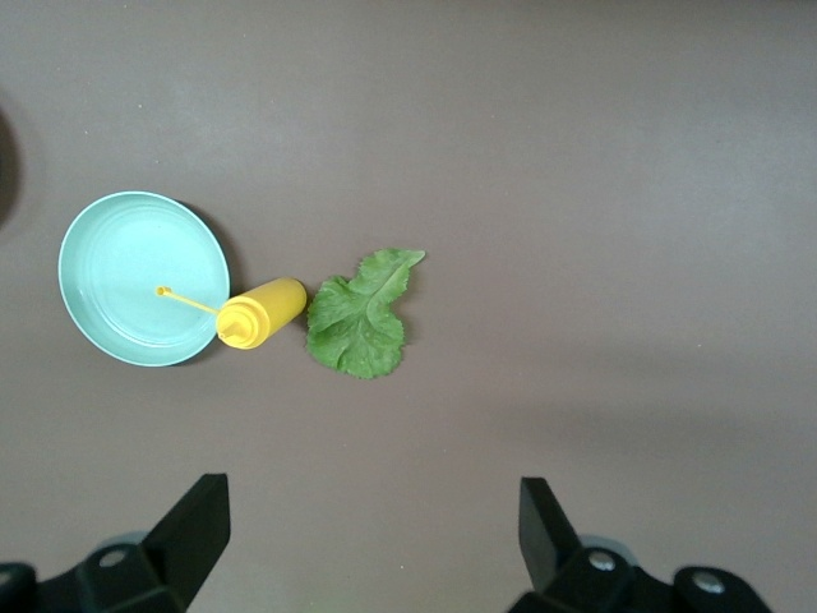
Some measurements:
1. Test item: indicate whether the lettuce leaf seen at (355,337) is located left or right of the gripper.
Left.
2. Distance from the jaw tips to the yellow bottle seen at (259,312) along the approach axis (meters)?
0.272 m.
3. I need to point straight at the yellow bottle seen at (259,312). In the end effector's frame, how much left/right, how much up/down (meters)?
Left 0.119 m / up 0.026 m.
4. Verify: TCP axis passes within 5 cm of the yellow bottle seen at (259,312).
Nope.
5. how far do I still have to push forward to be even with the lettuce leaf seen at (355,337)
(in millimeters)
401 mm.
